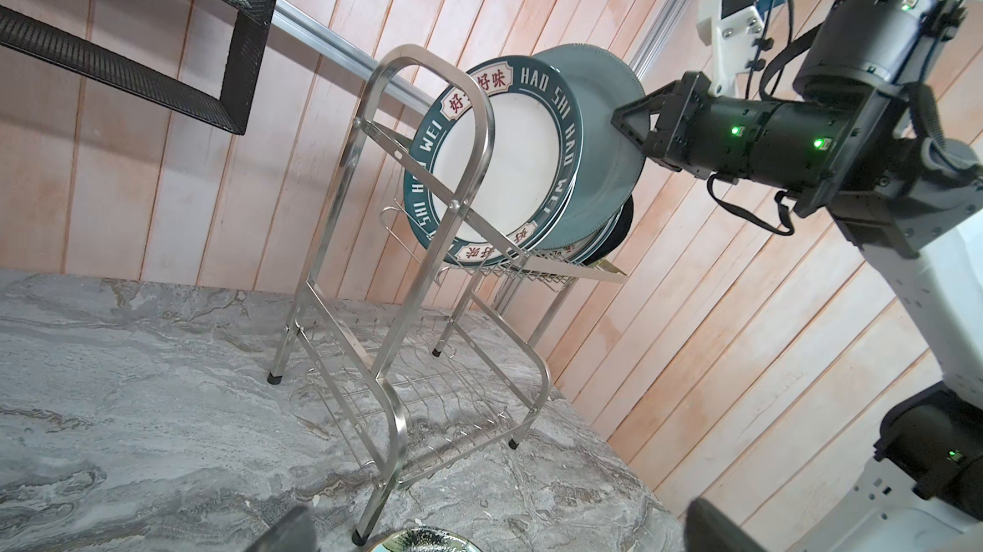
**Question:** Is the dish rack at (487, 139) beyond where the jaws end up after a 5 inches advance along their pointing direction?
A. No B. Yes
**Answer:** B

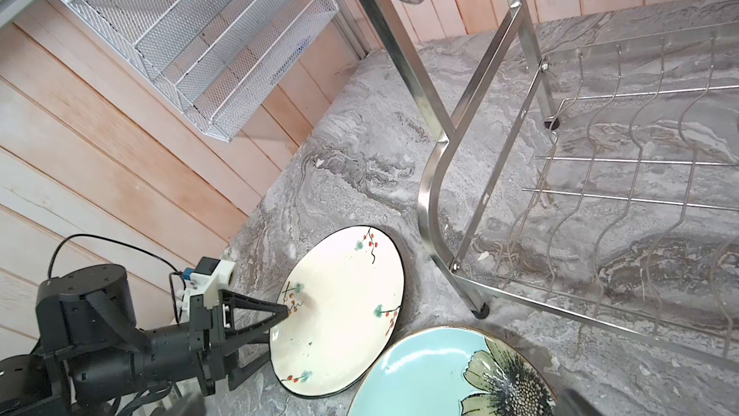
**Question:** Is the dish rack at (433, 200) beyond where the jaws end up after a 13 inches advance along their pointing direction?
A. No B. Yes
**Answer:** A

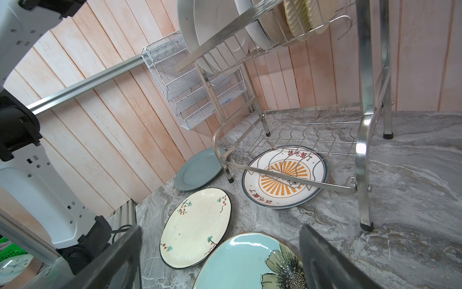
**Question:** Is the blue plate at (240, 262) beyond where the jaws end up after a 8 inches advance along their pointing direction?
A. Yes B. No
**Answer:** B

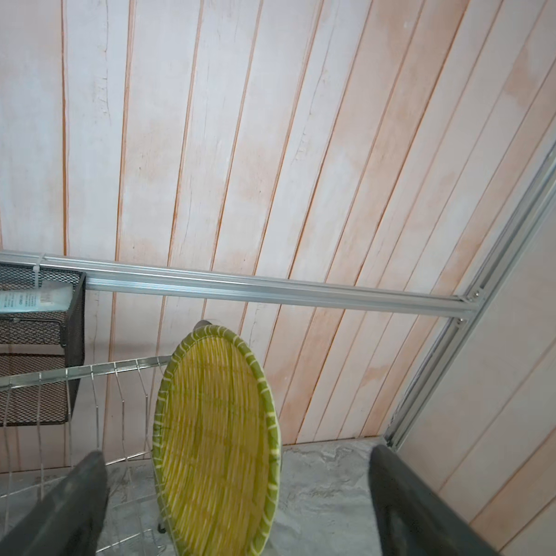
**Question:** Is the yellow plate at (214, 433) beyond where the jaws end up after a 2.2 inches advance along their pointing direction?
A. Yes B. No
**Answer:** A

